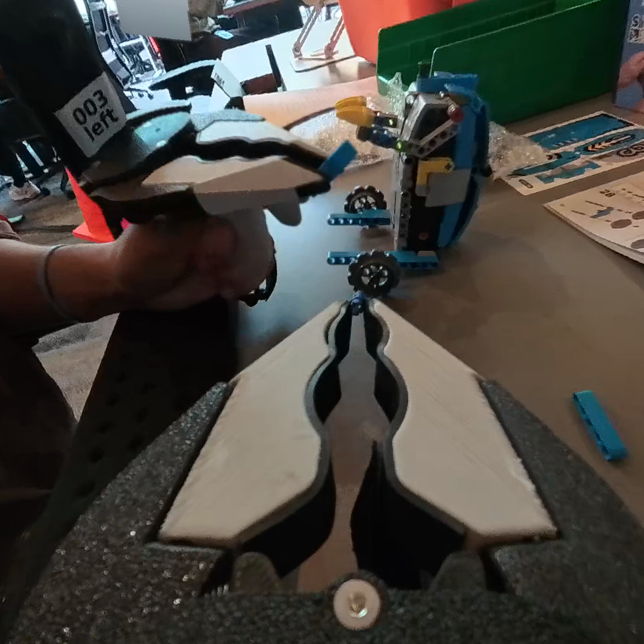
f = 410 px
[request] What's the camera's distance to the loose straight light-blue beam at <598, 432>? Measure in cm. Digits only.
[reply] 18
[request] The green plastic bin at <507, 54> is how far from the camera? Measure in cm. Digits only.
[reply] 45
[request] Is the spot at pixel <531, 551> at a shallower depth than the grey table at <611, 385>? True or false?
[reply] True
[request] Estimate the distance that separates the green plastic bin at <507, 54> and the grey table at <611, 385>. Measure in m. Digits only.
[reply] 0.41
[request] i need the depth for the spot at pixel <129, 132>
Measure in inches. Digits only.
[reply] 11
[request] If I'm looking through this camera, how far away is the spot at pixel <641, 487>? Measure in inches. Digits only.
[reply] 7
